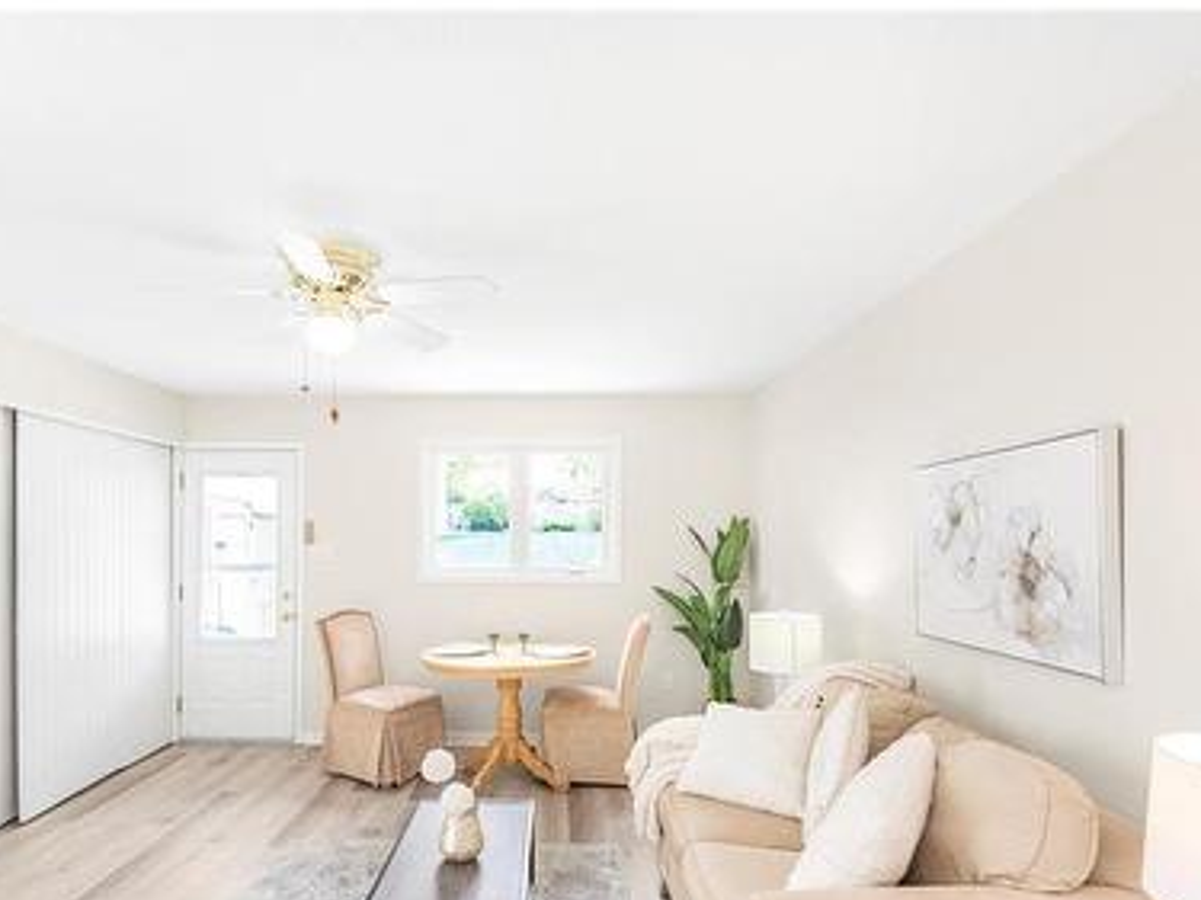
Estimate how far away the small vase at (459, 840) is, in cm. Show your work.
Endpoints: (465, 811), (464, 864)
Actual span ~ 16.2 cm
Span in the image = sqrt((465 - 464)**2 + (864 - 811)**2) = 53 px
Focal length ~ 780 px
Depth = focal length * actual span / span in the image = 780 * 16.2 / 53 = 238.4 cm
